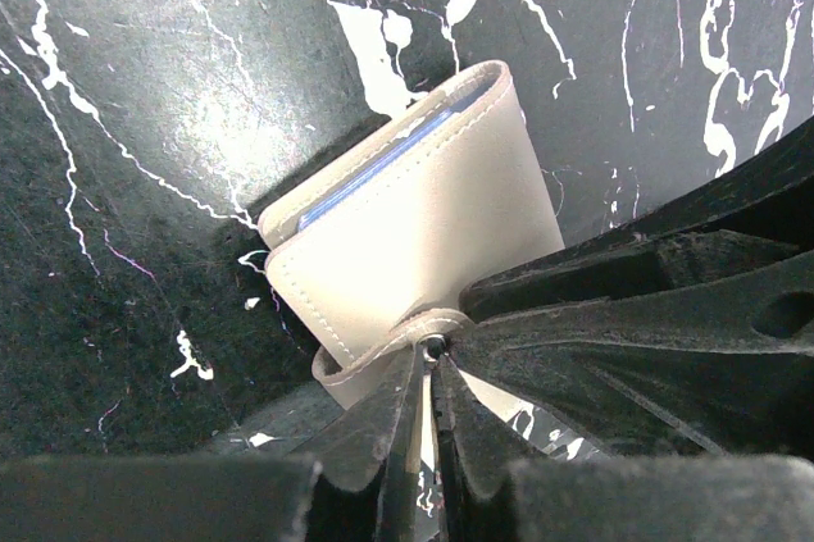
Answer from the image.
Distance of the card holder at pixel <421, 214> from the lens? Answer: I'd say 5.3 inches.
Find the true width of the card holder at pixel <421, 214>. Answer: 1.8 inches or so.
